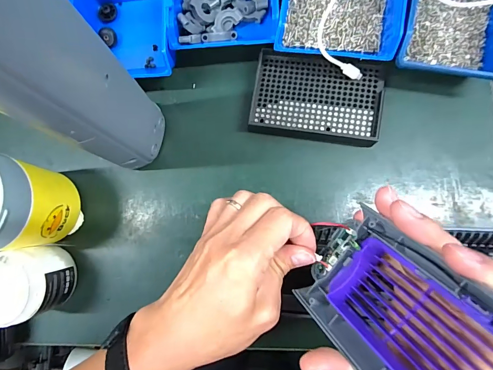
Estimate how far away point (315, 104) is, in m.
0.34
